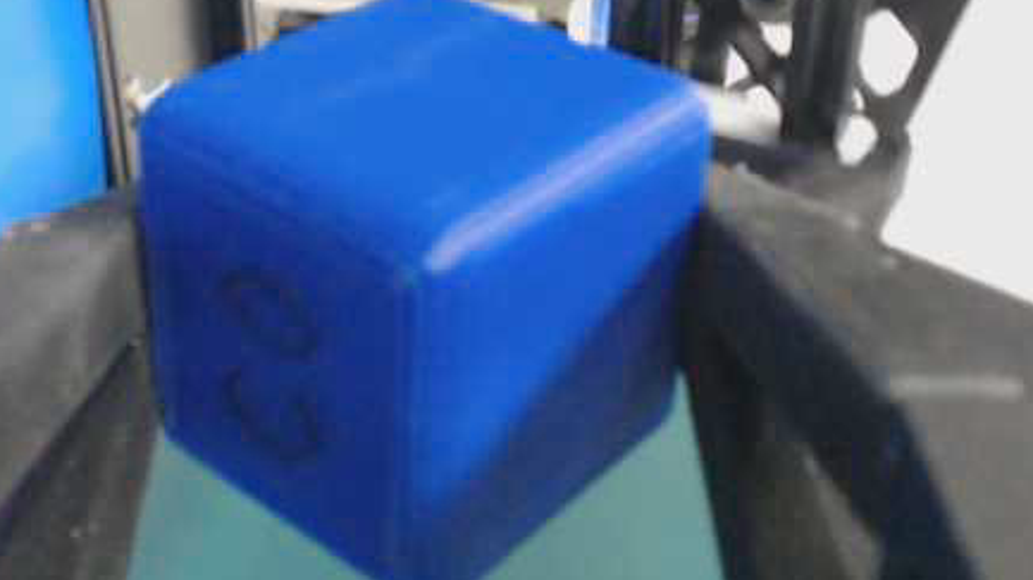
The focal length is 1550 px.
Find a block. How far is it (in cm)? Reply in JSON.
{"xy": [418, 213], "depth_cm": 12.1}
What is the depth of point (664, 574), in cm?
64.7
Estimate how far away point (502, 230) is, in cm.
12.3
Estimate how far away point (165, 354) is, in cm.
14.7
